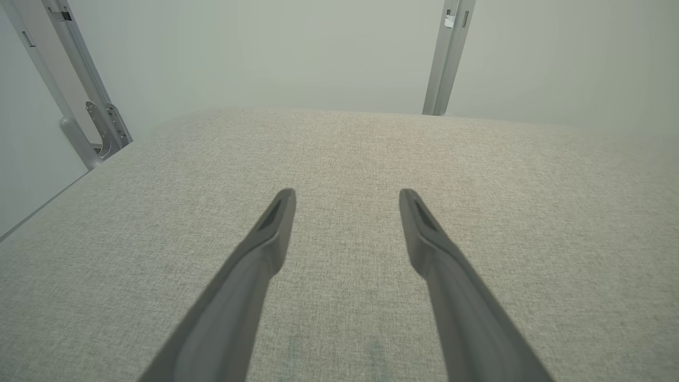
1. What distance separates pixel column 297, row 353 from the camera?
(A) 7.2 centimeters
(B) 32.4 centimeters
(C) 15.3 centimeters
C
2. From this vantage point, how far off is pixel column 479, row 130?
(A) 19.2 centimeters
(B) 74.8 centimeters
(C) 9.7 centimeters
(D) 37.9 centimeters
D
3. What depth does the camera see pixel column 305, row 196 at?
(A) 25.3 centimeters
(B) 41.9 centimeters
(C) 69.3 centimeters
A
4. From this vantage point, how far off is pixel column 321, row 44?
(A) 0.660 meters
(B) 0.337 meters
A
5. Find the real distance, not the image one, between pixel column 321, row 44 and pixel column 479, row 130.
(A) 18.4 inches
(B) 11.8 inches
A
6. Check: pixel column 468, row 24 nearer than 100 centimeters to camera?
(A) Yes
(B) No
A
